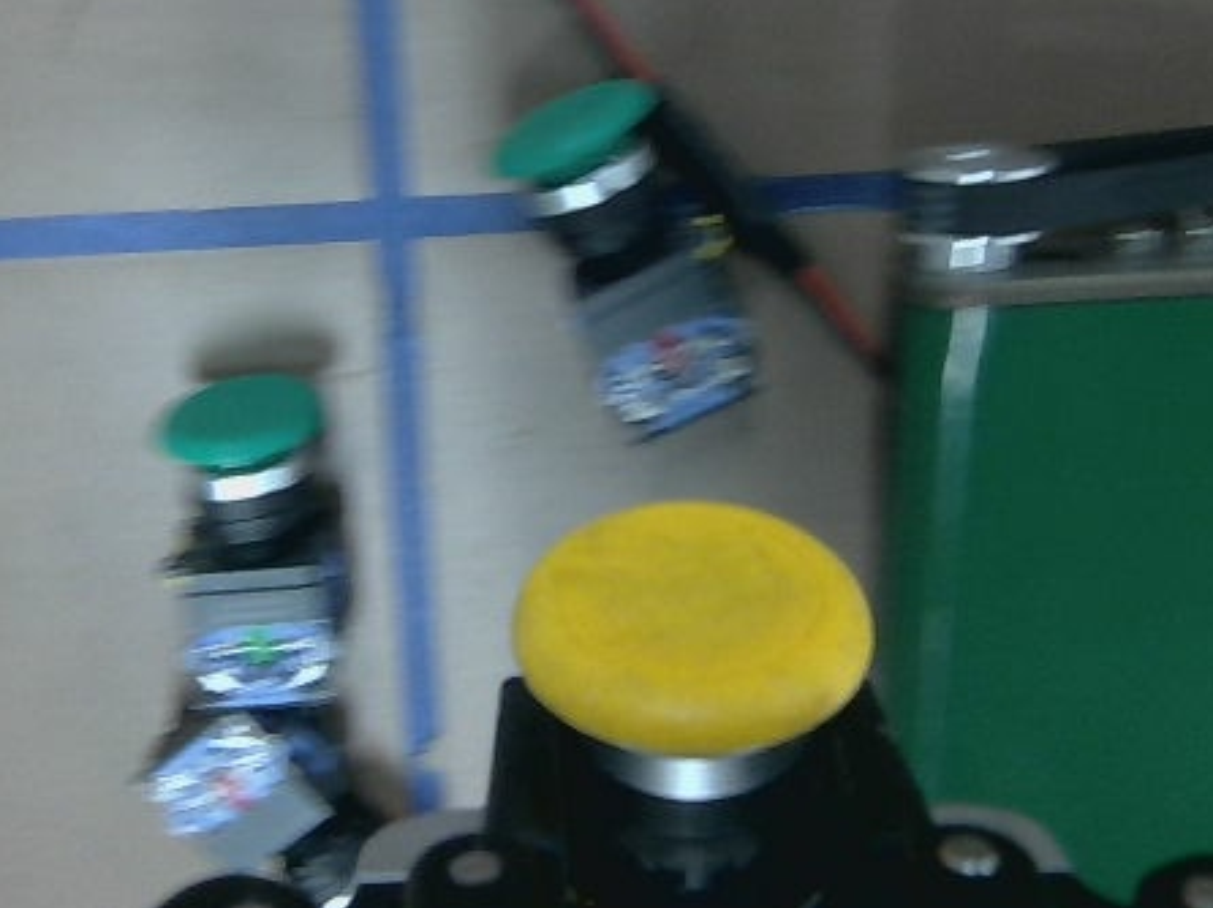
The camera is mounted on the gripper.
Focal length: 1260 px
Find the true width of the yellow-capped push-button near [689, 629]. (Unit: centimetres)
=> 4 centimetres
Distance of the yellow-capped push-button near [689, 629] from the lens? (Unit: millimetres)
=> 137 millimetres
